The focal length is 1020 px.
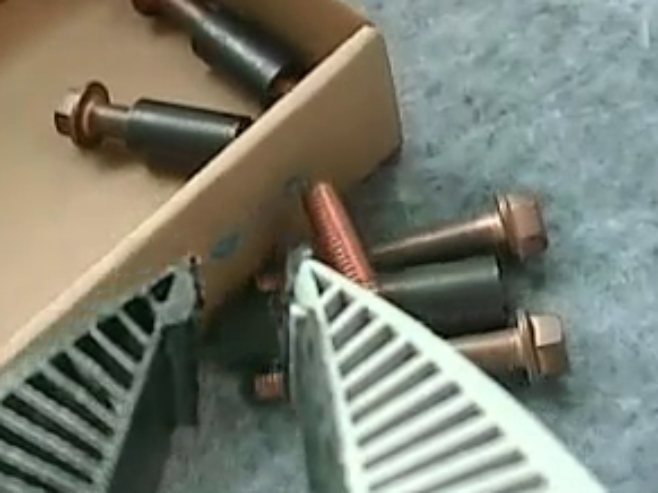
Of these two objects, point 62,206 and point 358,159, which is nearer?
point 358,159

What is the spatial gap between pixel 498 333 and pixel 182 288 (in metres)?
0.13

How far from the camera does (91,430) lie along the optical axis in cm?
10.1

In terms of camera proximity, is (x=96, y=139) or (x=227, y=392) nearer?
(x=227, y=392)

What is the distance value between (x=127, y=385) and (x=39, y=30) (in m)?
0.25

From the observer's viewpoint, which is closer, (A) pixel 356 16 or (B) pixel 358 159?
(A) pixel 356 16

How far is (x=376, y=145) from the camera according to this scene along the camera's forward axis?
27.8cm

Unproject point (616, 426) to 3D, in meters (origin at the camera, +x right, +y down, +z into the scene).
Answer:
(0.064, 0.040, 0.241)

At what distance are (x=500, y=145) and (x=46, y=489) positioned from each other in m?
0.21

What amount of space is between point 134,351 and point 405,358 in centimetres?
3.1

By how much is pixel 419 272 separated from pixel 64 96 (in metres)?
0.14

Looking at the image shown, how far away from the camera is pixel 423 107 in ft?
0.96

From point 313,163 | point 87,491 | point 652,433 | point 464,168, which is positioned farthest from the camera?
point 464,168

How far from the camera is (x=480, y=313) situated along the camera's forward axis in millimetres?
246

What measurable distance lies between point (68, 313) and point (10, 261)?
8.0 centimetres

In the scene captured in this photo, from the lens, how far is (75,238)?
29.1cm

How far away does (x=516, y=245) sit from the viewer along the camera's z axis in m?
0.25

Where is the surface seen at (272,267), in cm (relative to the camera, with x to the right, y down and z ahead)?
(-1.5, 0.6, 27.4)

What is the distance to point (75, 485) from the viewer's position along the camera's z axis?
0.09 meters

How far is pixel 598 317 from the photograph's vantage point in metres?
0.25

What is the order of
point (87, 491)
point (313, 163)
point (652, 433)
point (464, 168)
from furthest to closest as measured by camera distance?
1. point (464, 168)
2. point (313, 163)
3. point (652, 433)
4. point (87, 491)

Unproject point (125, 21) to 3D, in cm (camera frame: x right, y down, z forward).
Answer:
(-6.7, -7.4, 32.9)

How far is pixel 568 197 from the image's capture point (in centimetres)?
27.0
